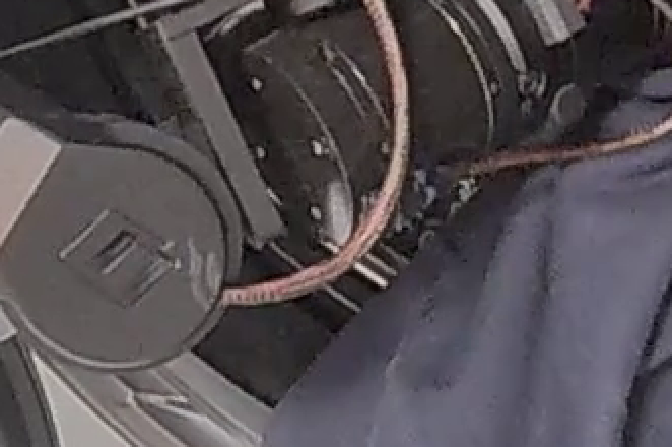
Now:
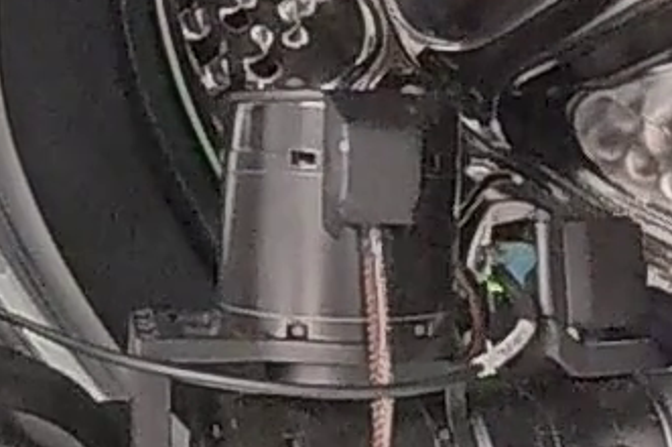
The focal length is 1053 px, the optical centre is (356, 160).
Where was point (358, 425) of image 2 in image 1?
moved
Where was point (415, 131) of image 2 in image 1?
moved
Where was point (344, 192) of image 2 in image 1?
moved
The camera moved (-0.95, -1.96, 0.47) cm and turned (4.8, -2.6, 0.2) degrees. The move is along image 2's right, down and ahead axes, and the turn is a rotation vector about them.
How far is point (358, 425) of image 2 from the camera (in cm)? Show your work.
In image 1: it moved, so can't triangulate
Depth by eye: about 21.6 cm
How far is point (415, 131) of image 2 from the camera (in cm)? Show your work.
In image 1: it moved, so can't triangulate
Depth by eye: about 21.9 cm
